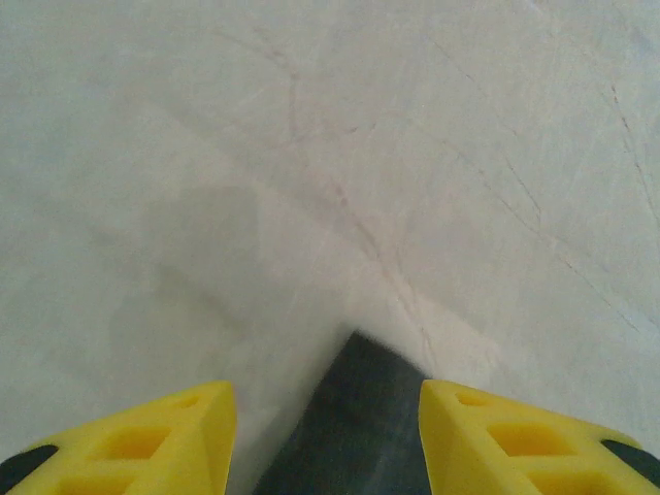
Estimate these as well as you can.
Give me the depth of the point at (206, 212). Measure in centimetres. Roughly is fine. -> 11 centimetres
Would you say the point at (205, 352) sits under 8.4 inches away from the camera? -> yes
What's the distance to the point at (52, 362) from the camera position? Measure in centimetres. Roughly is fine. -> 11 centimetres
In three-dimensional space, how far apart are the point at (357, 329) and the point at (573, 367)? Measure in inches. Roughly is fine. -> 4 inches
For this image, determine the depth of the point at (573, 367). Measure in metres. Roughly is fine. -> 0.15 metres
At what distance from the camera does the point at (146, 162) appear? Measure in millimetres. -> 109 millimetres
